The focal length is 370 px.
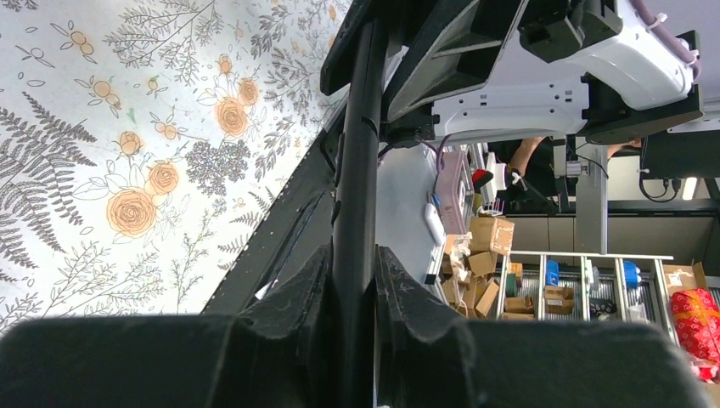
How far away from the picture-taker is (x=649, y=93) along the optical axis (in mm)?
386

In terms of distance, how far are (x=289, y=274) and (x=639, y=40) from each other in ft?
1.431

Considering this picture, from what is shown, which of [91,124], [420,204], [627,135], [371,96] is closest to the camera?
[371,96]

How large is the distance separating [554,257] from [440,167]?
372.1 cm

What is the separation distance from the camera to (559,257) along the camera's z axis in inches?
161.00

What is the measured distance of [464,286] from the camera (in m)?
3.376

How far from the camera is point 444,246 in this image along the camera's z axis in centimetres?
108.4

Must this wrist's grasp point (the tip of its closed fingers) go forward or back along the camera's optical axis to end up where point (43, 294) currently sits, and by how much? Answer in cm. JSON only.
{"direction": "forward", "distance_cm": 9.8}

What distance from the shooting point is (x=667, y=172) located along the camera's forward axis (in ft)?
2.689

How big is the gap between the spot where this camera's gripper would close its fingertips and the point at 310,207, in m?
0.366

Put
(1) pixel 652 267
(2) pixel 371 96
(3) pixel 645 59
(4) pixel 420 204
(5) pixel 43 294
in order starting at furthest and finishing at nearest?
(1) pixel 652 267, (4) pixel 420 204, (3) pixel 645 59, (5) pixel 43 294, (2) pixel 371 96

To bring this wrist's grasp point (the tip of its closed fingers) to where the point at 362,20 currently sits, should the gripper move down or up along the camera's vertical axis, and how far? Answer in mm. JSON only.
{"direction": "up", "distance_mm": 103}

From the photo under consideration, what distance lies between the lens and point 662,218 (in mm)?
4179

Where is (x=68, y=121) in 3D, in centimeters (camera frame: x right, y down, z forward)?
(-21.3, -6.2, 26.2)

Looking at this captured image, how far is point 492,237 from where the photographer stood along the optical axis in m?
3.284

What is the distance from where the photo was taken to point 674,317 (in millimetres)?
3234

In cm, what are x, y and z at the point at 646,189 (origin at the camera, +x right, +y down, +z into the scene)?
(68.5, -4.5, 86.9)

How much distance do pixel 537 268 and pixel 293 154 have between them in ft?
14.224

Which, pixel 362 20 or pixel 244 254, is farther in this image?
pixel 244 254

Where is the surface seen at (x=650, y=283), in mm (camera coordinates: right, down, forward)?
(2773, 725, 3463)

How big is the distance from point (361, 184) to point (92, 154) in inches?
10.20

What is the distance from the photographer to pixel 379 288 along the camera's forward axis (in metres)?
0.096

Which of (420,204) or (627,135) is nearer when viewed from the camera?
(627,135)

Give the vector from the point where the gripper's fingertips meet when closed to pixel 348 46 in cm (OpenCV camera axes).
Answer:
(-0.4, -9.1, 1.4)

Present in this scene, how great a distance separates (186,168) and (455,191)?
746 millimetres

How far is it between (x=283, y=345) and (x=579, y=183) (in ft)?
3.904

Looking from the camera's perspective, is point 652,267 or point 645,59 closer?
point 645,59
